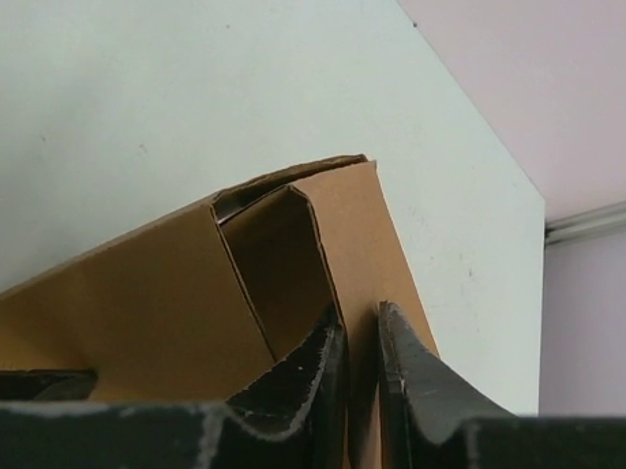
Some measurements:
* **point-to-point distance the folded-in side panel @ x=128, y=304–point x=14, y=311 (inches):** 3.0
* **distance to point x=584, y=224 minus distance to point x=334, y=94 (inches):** 11.3
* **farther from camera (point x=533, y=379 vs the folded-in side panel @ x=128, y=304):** point x=533, y=379
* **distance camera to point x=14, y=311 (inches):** 8.8
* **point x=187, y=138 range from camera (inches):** 14.0
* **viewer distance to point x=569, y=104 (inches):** 24.8
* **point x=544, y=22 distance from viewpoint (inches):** 22.1
